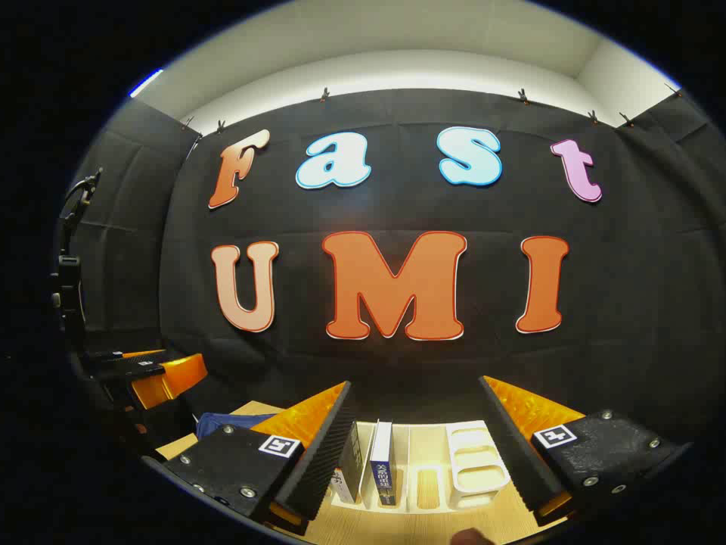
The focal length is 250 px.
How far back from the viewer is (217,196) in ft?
2.097

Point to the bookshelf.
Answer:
(476, 465)

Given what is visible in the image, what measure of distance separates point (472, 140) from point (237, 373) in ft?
3.655

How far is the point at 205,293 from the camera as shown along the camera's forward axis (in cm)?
63.0

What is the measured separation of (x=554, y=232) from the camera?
534 mm

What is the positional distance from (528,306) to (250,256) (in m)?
0.804

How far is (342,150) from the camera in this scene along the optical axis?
0.650 m

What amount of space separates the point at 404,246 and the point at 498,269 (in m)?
0.261

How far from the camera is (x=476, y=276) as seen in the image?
570mm

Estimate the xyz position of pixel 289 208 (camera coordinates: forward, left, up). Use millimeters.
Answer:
(657, 219, 207)

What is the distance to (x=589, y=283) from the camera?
0.509 meters

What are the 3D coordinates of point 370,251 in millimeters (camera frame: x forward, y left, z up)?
(608, -19, 60)

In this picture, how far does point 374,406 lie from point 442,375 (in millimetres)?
240

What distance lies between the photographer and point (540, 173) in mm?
545

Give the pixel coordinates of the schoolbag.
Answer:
(229,423)

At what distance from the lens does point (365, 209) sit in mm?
624

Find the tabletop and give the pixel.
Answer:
(389,526)
